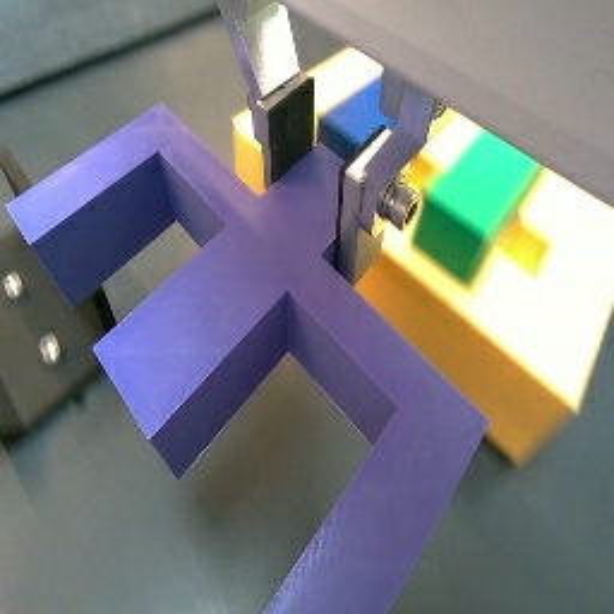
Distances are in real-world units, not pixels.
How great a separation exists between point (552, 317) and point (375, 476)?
143 millimetres

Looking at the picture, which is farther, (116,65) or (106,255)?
(116,65)

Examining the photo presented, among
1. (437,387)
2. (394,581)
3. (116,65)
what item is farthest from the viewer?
(116,65)

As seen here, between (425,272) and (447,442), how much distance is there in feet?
0.348

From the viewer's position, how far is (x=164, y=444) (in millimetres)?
112

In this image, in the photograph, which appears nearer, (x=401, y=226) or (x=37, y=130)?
(x=401, y=226)

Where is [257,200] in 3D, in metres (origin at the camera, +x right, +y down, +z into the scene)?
(-0.017, -0.031, 0.147)

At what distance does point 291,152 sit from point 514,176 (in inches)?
5.08

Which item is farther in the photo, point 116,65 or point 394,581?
point 116,65

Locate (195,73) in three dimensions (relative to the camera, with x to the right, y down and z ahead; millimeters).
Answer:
(-112, -187, 396)

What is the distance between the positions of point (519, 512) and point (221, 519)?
0.510 ft

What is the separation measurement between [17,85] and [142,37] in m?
0.130

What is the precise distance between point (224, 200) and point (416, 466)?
0.099 metres

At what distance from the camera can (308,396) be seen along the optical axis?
0.221 m

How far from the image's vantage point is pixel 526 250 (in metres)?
0.235

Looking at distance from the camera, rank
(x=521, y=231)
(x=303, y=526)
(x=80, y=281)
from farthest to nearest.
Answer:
(x=521, y=231), (x=303, y=526), (x=80, y=281)

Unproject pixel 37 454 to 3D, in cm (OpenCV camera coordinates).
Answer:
(-13.8, 5.8, 19.4)

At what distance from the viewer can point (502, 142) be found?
21.7cm

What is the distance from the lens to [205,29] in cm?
44.8

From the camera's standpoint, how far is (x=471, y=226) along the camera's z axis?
0.591 feet

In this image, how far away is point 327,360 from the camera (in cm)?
13.0

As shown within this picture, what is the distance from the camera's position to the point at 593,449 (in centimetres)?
21.7

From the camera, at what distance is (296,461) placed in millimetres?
202
